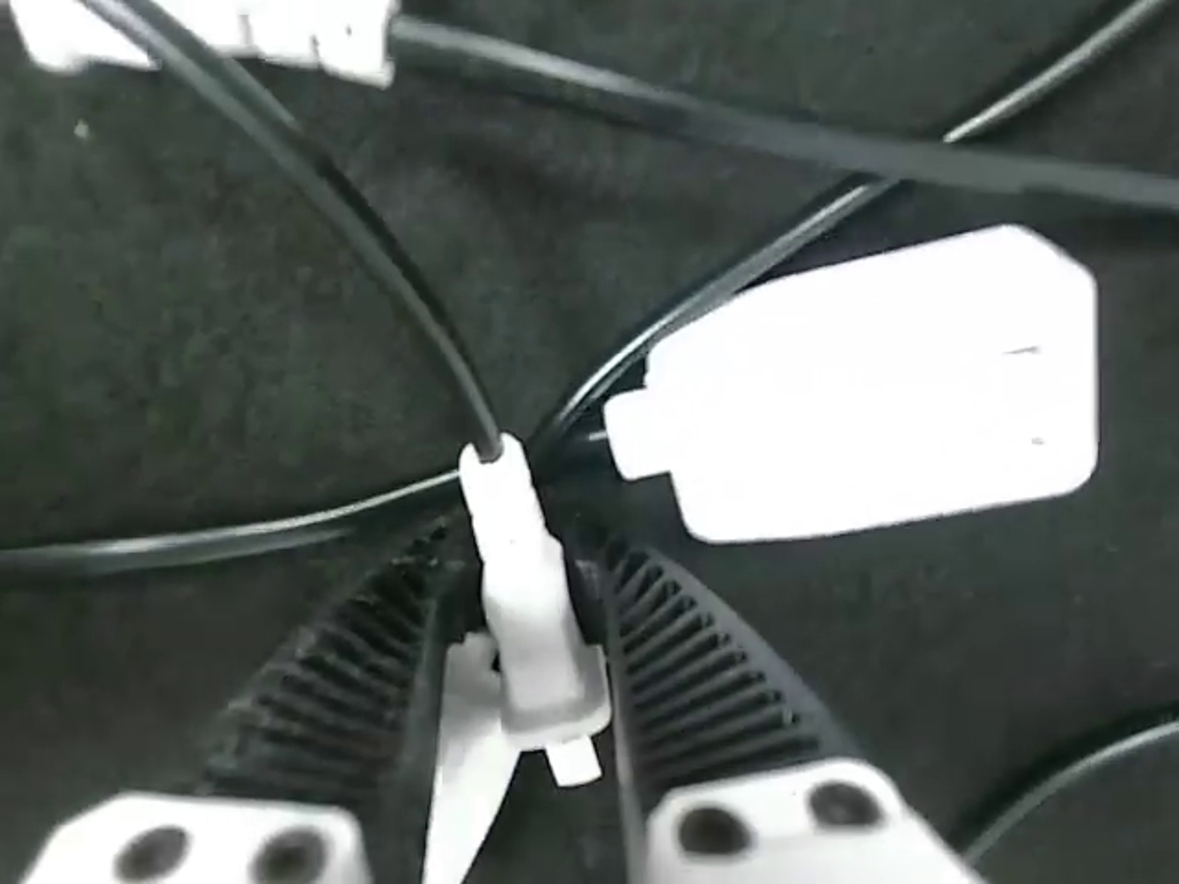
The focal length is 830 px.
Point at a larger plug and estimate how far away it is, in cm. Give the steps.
Pixel: (866, 396)
Opposite edges: (834, 265), (881, 526)
Size in pixels = √((881 - 834)² + (526 - 265)²) = 265 px
Real size ≈ 3.5 cm
Depth = focal length × real size / size in pixels = 830 × 3.5 / 265 = 11.0 cm
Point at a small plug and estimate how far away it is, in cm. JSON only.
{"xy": [538, 673], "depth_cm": 11.6}
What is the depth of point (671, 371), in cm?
10.9
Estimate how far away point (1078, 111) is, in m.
0.11
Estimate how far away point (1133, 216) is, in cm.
11.5
